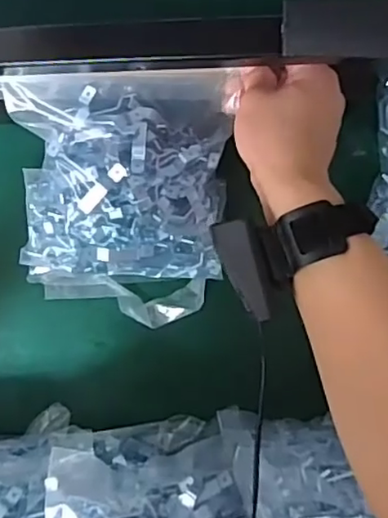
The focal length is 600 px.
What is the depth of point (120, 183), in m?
0.451
